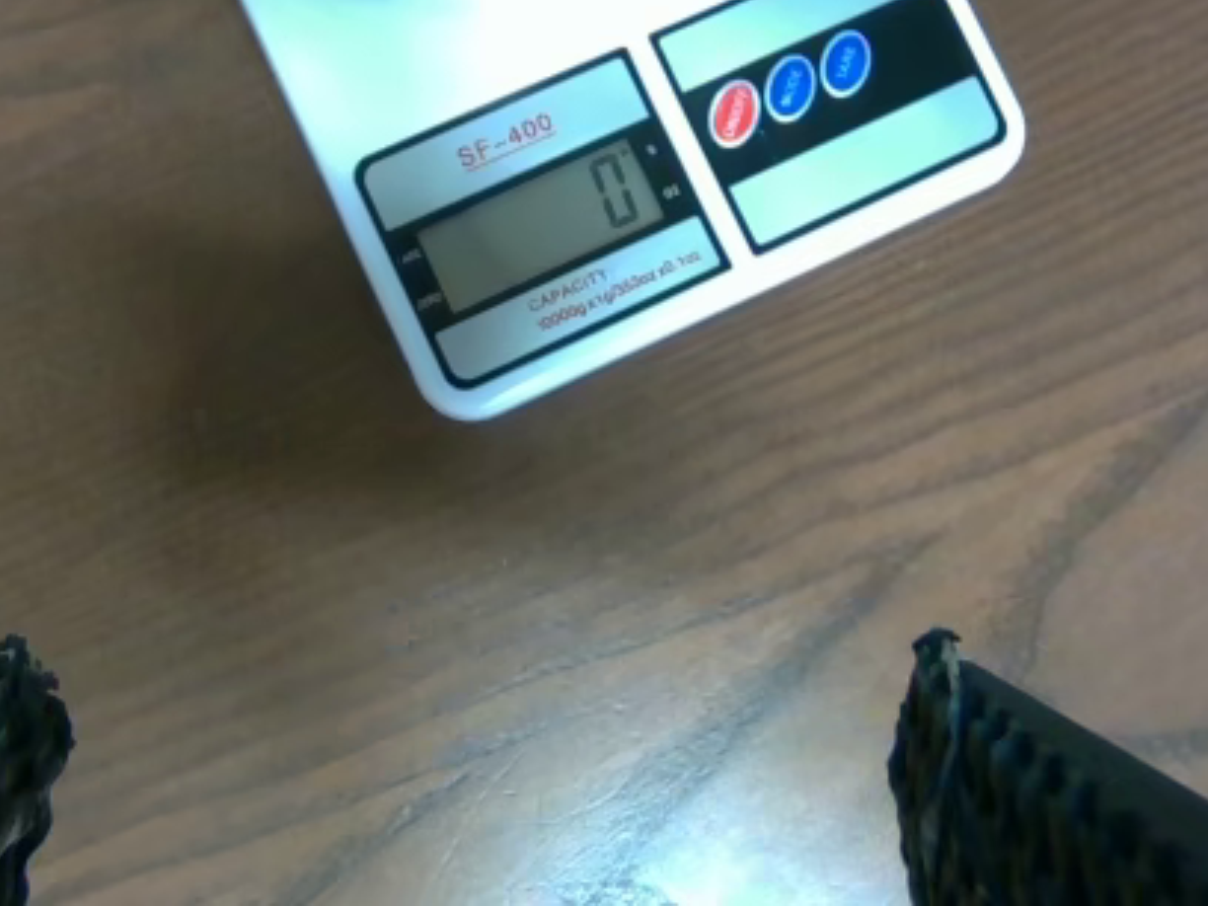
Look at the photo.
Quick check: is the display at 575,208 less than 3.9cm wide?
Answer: Yes.
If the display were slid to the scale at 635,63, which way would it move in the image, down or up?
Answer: Up.
